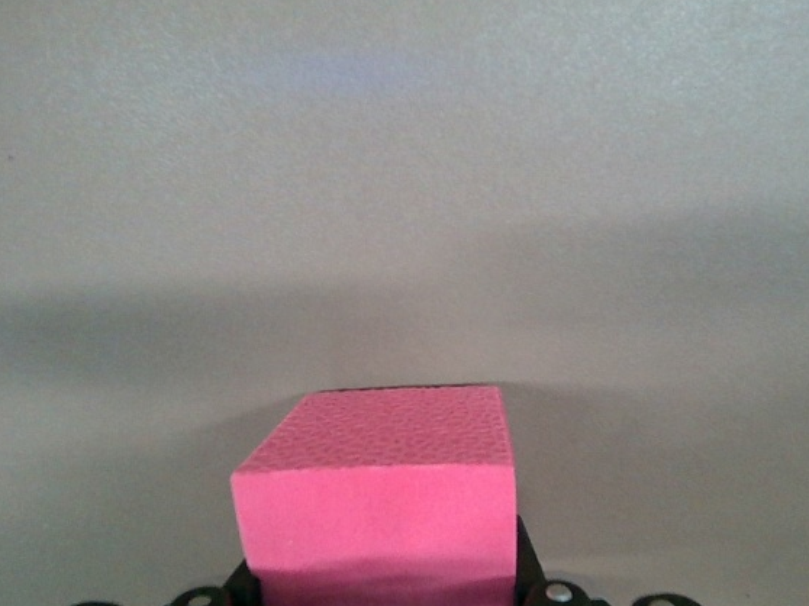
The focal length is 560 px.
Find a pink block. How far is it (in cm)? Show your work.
Pixel: (376, 500)
Edge pixels: (241, 539), (515, 530)
Span in the image = √((515 − 241)² + (539 − 530)²) = 274 px
Actual span ≈ 5.6 cm
Distance from the camera = focal length × actual span / span in the image = 560 × 5.6 / 274 = 11.4 cm
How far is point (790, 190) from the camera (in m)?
0.162
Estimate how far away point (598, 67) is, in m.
0.153
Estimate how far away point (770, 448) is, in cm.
18.3
